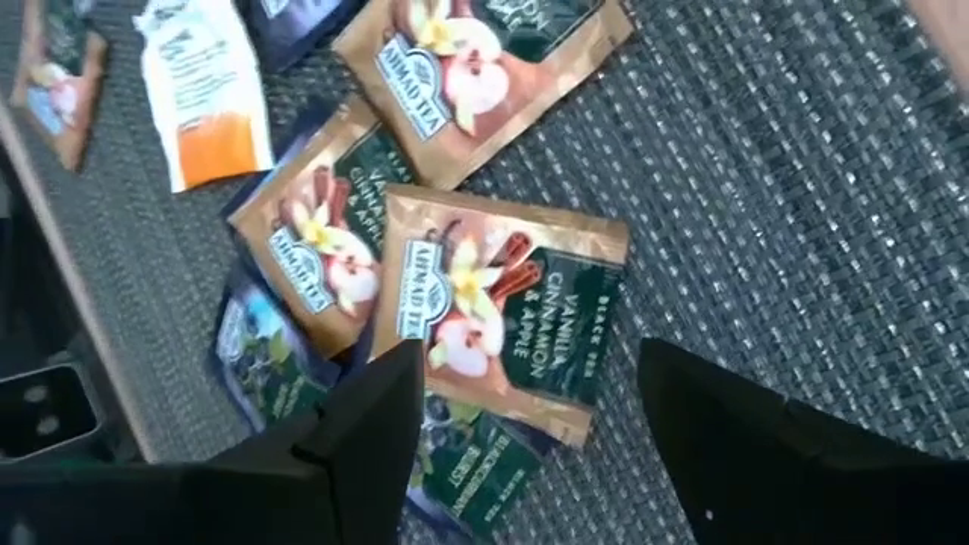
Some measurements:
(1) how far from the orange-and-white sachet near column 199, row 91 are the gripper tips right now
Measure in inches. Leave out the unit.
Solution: 7
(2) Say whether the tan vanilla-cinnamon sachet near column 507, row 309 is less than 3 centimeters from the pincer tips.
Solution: nope
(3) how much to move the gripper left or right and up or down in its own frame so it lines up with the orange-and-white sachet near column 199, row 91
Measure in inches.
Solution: left by 5 / up by 2
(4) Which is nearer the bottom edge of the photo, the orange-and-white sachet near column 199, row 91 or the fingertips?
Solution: the fingertips
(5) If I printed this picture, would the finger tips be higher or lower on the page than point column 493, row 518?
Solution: higher
